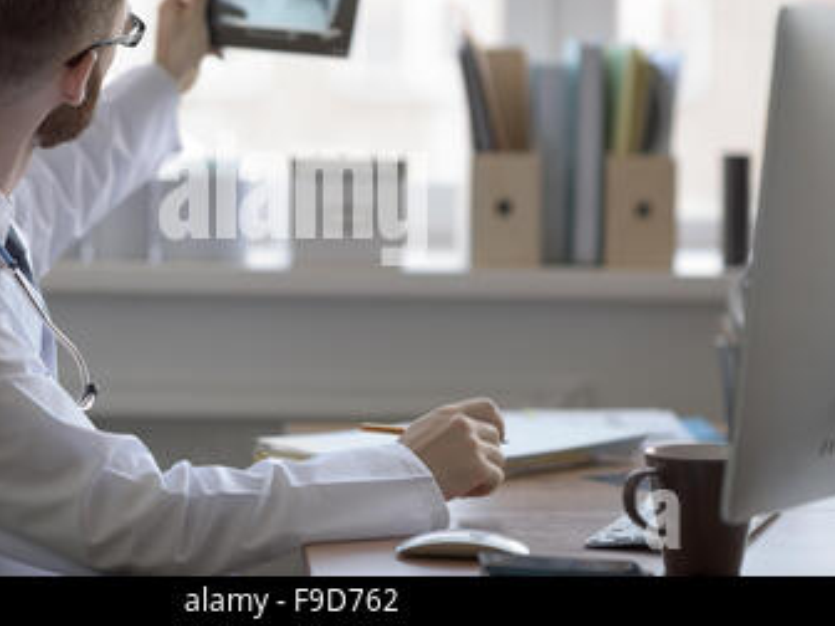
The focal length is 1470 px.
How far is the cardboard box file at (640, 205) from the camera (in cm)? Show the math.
Edges: (642, 153), (641, 270)
Actual size ≈ 18.8 cm
Size in the image = √((642 − 641)² + (270 − 153)²) = 117 px
Distance = focal length × actual size ÷ size in the image = 1470 × 18.8 ÷ 117 = 236.2 cm
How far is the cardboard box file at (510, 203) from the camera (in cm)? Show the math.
Edges: (505, 151), (505, 268)
Actual size ≈ 18.8 cm
Size in the image = 268 − 151 = 117 px
Distance = focal length × actual size ÷ size in the image = 1470 × 18.8 ÷ 117 = 236.2 cm
